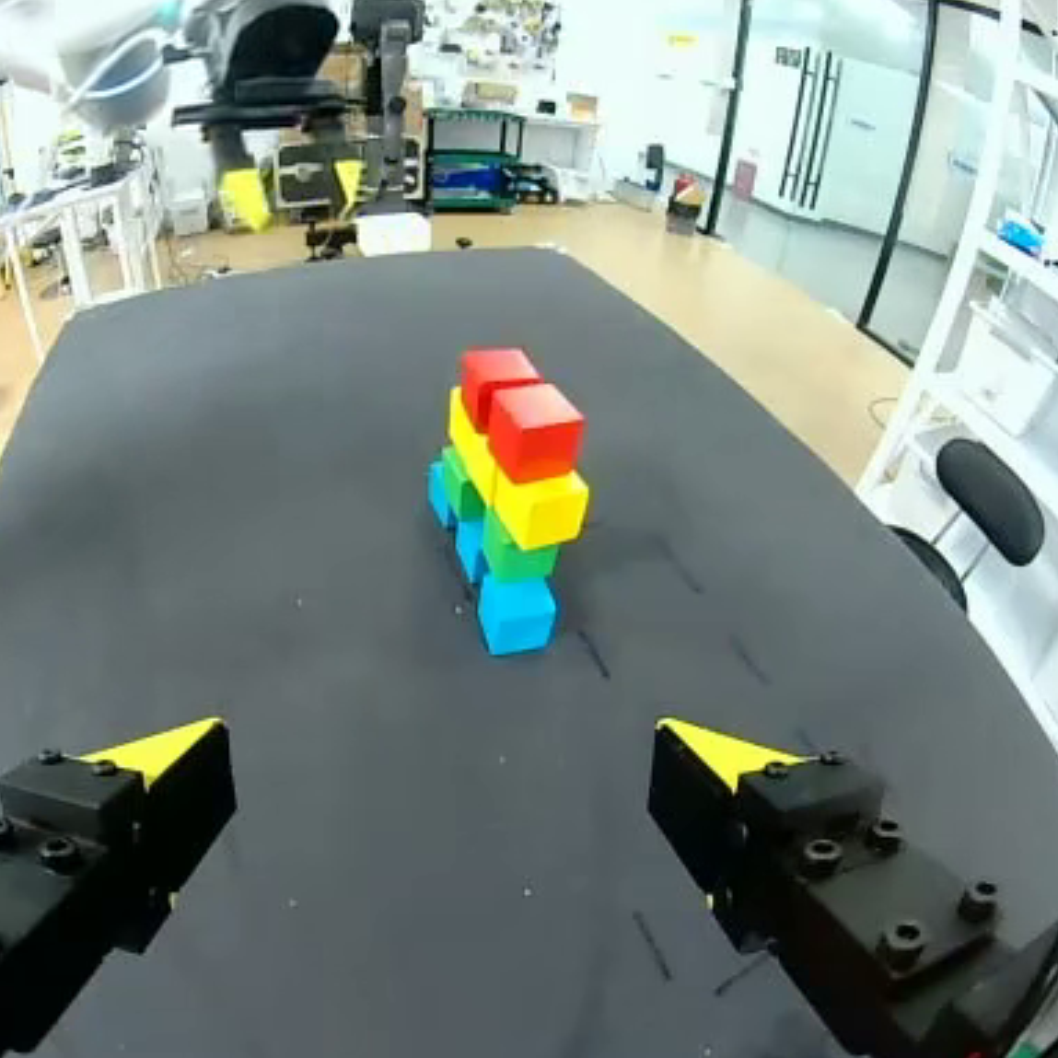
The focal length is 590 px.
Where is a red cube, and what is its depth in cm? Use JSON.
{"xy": [534, 421], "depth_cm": 23.3}
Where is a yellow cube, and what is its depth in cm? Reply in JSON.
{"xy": [540, 515], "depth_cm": 25.0}
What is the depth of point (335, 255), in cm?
252.8
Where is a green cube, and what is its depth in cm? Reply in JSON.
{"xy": [515, 564], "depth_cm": 27.6}
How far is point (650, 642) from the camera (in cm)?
30.1
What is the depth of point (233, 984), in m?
0.163
